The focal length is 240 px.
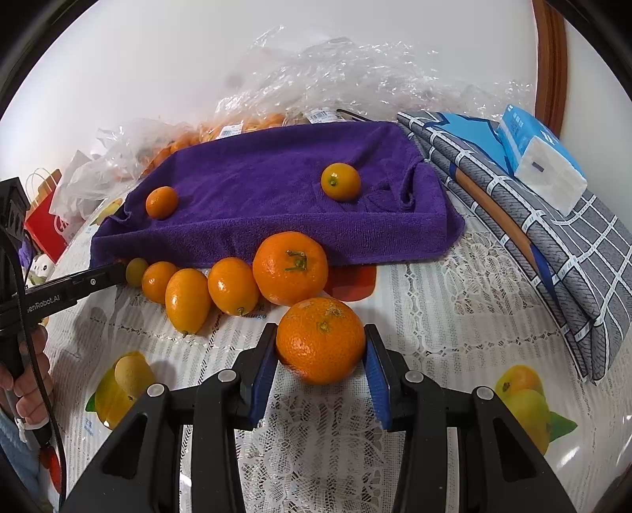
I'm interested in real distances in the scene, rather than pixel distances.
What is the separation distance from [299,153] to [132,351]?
27.8cm

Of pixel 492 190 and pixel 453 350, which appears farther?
pixel 492 190

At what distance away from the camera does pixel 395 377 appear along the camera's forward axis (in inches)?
3.03

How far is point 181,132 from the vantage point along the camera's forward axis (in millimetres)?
371

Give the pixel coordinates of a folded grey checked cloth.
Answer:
[553, 237]

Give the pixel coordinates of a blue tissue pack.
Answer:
(541, 158)

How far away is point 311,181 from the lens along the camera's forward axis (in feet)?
0.75

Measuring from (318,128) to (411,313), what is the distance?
0.836ft

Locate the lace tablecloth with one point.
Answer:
(454,335)

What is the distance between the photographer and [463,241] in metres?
0.17

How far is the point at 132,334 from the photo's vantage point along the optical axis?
0.14 m

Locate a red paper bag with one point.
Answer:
[43, 225]

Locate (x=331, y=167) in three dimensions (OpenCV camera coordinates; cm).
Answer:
(0.8, -8.2, 18.7)

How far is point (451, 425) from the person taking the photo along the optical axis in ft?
0.20

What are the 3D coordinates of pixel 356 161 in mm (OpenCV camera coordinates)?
(37, -111, 235)

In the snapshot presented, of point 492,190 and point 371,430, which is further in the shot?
point 492,190

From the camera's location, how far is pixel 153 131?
307 mm

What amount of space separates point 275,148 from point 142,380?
0.973ft

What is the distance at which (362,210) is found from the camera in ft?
0.61

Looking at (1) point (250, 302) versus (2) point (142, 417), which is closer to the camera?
(2) point (142, 417)

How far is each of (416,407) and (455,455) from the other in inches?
2.30

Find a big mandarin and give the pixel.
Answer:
(320, 345)
